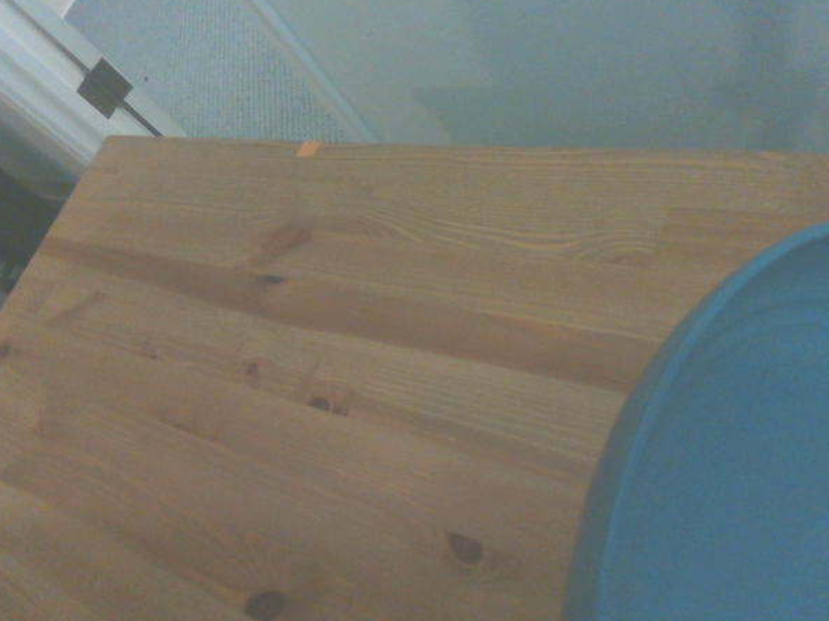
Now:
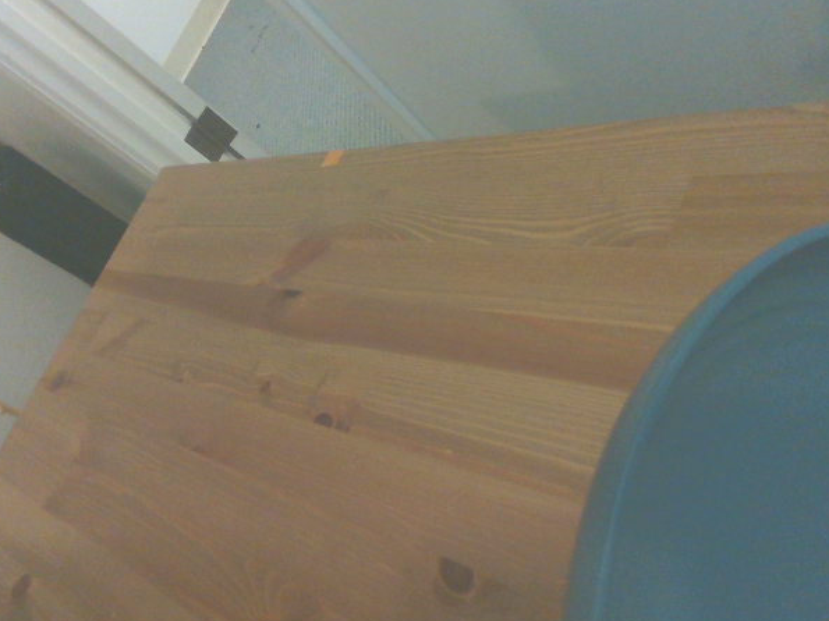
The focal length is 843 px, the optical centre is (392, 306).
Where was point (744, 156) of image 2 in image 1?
[718, 194]
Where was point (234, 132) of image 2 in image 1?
[129, 87]
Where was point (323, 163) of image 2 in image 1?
[298, 153]
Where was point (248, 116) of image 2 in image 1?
[134, 66]
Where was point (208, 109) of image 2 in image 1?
[103, 60]
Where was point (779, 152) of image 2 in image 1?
[748, 194]
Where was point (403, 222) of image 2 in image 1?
[389, 220]
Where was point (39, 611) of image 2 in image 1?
[7, 581]
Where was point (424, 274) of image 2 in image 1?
[415, 273]
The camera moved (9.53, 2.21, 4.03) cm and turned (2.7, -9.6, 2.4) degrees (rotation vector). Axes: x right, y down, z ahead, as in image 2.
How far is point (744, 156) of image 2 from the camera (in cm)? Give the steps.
Match in image 1: (718, 194)
Lens distortion: small
With the camera's turn undone = (718, 194) rotated by (-2.7, 9.6, -2.4) degrees = (886, 209)
Disparity in x = 886 - 744 = 142 px
Pixels from centre = 886 - 392 = 494 px
Depth = (focal length · move right - pixels from centre · move ahead) / disparity = (843 · 9.53 - 494 · 4.03) / 142 = (8033.79 - 1990.82) / 142 = 6042.97 / 142 = 42.6 cm
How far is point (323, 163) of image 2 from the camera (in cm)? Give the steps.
Match in image 1: (298, 153)
Lens distortion: small
With the camera's turn undone = (298, 153) rotated by (-2.7, 9.6, -2.4) degrees = (434, 196)
Disparity in x = 434 - 323 = 111 px
Pixels from centre = 434 - 392 = 42 px
Depth = (focal length · move right - pixels from centre · move ahead) / disparity = (843 · 9.53 - 42 · 4.03) / 111 = (8033.79 - 169.26) / 111 = 7864.53 / 111 = 70.9 cm
